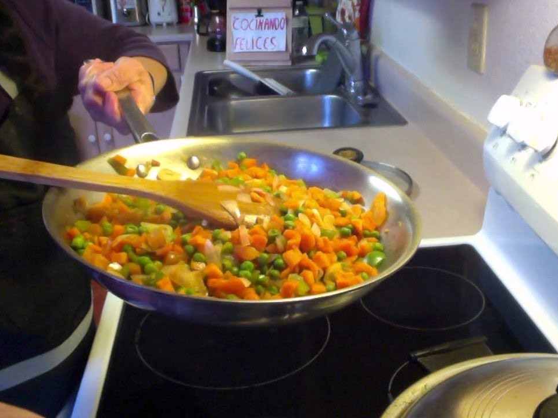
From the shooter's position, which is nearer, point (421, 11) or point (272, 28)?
point (421, 11)

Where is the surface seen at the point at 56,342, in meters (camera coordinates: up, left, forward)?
(-0.26, 0.43, 1.09)

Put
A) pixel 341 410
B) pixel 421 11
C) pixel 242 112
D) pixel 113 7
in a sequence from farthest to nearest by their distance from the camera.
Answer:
pixel 113 7, pixel 242 112, pixel 421 11, pixel 341 410

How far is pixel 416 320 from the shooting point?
32.4 inches

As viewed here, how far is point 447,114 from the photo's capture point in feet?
4.48

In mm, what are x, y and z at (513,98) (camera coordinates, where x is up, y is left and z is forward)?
(152, -324, 796)

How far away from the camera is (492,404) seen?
1.58ft

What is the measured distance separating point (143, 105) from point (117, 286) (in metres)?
0.51

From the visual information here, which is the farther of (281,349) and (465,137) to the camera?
(465,137)

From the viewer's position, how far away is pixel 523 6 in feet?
3.39

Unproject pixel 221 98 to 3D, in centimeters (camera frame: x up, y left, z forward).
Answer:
(36, 19, 187)

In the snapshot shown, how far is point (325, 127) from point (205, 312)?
3.48ft

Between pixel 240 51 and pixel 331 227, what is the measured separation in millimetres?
1455

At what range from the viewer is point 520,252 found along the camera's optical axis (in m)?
0.85

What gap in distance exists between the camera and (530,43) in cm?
102

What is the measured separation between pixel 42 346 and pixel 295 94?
3.82 ft

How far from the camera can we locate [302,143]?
1472 millimetres

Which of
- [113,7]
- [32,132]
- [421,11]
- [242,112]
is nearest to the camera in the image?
[32,132]

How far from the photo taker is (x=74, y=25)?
120cm

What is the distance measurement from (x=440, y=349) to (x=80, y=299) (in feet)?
2.42

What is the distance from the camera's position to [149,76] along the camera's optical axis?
1.10 meters

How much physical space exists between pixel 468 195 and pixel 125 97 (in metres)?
0.72

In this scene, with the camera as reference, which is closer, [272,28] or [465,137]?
[465,137]
